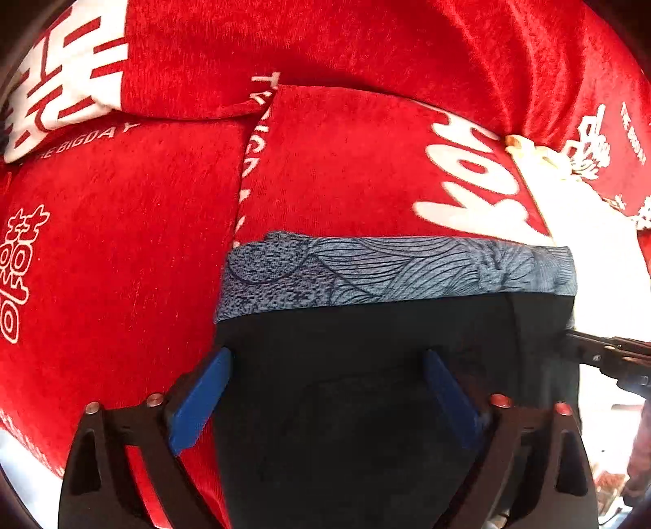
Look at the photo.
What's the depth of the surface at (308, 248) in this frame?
4.3 inches
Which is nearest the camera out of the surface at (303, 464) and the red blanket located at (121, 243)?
The surface at (303, 464)
